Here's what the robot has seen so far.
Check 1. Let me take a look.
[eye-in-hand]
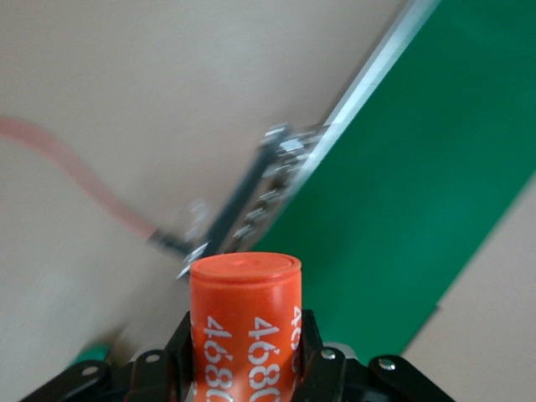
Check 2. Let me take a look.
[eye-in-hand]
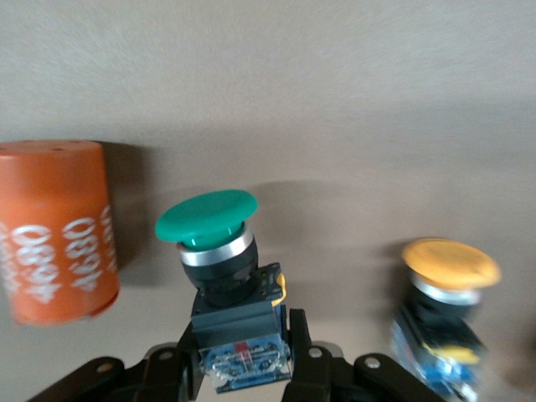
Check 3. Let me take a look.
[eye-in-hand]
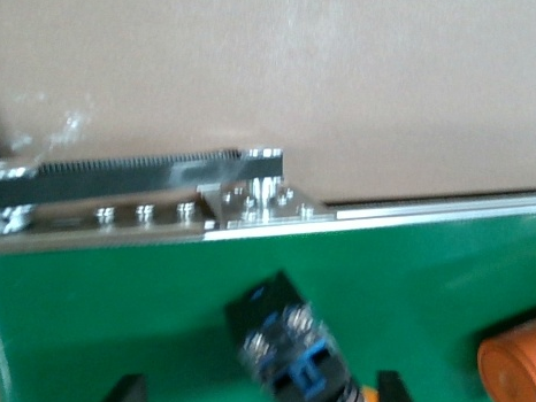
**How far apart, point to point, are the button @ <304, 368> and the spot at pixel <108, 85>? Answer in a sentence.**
From the button @ <304, 368> to the spot at pixel <108, 85> it is 15.3 centimeters.

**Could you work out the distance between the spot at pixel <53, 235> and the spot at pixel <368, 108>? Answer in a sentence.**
The real-world distance between the spot at pixel <53, 235> and the spot at pixel <368, 108> is approximately 17.2 centimeters.

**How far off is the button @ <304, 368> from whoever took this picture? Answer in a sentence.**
The estimated depth of the button @ <304, 368> from the camera is 16.7 centimeters.

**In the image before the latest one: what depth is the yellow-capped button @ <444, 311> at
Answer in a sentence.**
By my estimate, the yellow-capped button @ <444, 311> is 15.1 centimeters from the camera.

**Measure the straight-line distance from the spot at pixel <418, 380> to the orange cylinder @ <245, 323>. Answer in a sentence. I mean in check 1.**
distance from the spot at pixel <418, 380> to the orange cylinder @ <245, 323> is roughly 5.7 centimeters

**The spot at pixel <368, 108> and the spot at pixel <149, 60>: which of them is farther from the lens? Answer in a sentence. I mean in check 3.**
Of the spot at pixel <368, 108> and the spot at pixel <149, 60>, the more distant from the viewpoint is the spot at pixel <368, 108>.

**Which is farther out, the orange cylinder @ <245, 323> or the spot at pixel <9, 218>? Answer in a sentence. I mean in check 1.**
Depth comparison of the orange cylinder @ <245, 323> and the spot at pixel <9, 218>: the farther is the spot at pixel <9, 218>.

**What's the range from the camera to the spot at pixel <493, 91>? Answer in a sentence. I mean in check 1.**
Looking through the camera, the spot at pixel <493, 91> is about 22.0 centimeters away.

